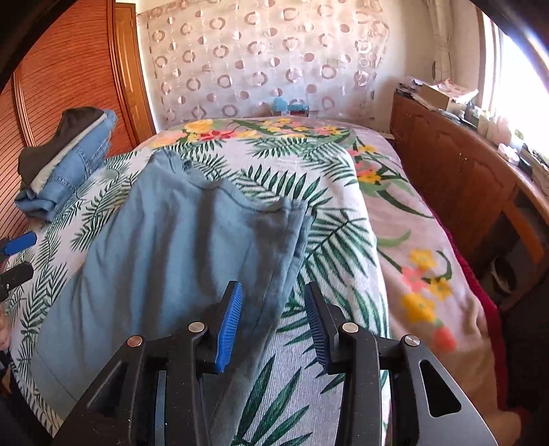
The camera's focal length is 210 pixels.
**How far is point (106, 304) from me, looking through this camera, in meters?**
Around 0.134 meters.

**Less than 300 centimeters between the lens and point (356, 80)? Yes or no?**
Yes.

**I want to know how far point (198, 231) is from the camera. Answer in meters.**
Around 0.178 meters.

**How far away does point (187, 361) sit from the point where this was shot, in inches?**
Around 2.4 inches.

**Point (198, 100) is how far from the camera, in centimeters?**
Around 164.8 centimeters.

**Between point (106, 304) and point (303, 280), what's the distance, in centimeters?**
Around 16.6 centimeters.

